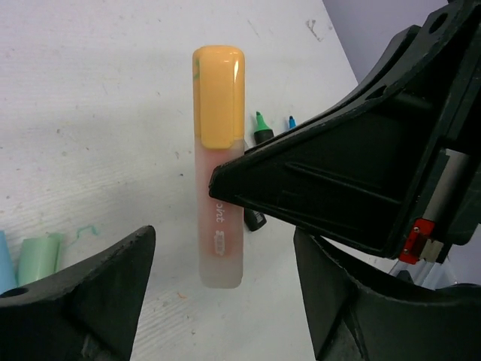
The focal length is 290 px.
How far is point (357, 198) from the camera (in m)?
0.122
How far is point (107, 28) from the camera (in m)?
0.276
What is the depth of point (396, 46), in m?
0.135
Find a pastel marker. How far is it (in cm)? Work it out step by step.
Location: (219, 226)
Edges: (218, 45), (218, 288)
Apparent size = 288 - 45 = 243 px
True size: about 11.1 cm
Distance from the camera = focal length * true size / apparent size = 290 * 11.1 / 243 = 13.2 cm
